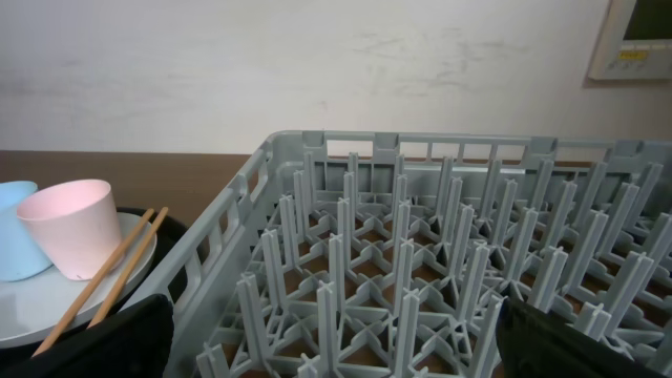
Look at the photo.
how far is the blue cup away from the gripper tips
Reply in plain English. Straight-line range from the fingertips to the blue cup: 39.9 cm.
